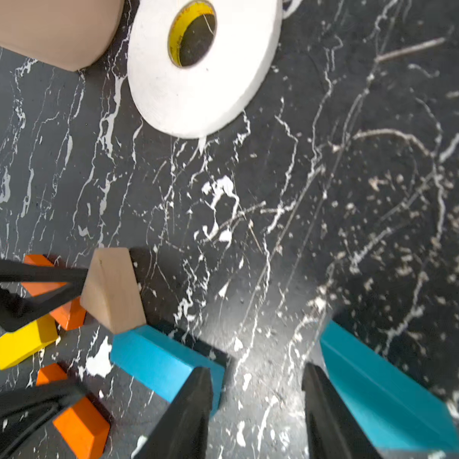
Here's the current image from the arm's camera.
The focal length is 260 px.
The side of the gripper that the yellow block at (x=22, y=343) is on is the left.
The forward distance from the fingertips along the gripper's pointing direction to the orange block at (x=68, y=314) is 101 mm.
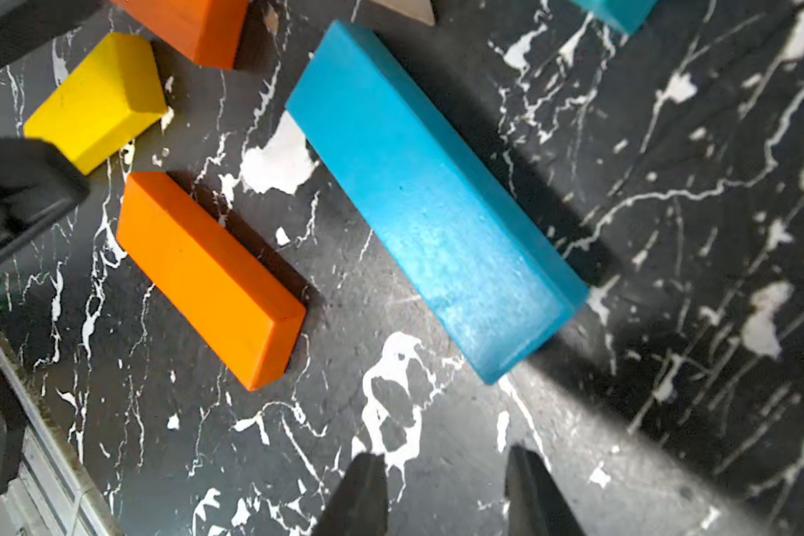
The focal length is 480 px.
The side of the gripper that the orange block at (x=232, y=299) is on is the left.
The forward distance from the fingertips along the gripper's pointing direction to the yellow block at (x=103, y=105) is 116 mm.
